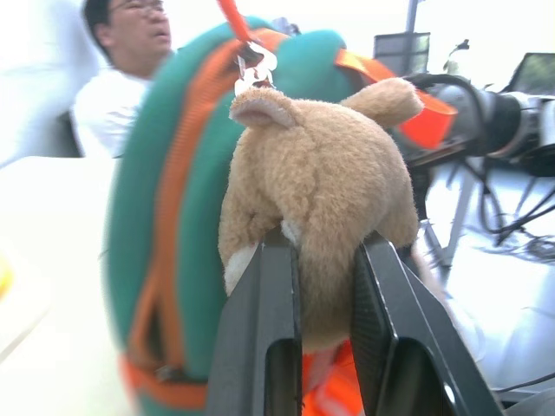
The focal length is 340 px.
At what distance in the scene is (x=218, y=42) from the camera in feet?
0.447

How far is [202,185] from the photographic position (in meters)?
0.111

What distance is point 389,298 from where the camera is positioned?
65mm

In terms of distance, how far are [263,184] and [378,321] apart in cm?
4.4

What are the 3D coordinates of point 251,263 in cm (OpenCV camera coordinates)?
(-0.6, 1.2, 7.7)

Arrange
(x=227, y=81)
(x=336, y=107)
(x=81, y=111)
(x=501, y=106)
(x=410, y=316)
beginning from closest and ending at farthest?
1. (x=410, y=316)
2. (x=336, y=107)
3. (x=227, y=81)
4. (x=501, y=106)
5. (x=81, y=111)

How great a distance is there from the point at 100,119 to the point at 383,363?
0.950 meters

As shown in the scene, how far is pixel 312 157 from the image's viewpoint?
0.083m

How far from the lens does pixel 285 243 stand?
76 millimetres

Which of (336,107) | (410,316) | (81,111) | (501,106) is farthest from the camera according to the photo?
(81,111)

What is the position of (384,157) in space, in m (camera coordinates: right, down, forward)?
(0.027, -0.013, 0.086)

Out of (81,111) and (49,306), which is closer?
(49,306)

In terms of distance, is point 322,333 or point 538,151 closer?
point 322,333

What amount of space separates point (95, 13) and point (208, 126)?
0.960m

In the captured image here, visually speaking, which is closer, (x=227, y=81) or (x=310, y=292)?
(x=310, y=292)

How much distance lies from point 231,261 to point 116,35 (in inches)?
37.82

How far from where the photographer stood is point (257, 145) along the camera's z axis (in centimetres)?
9.4

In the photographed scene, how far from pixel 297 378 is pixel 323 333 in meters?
0.022

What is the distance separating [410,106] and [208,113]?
6.8 cm

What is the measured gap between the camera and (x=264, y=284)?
0.067 metres

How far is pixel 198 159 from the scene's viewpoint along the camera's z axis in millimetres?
116

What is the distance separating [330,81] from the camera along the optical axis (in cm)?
14.8

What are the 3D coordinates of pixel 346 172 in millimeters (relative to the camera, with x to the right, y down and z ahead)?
(16, -9, 80)
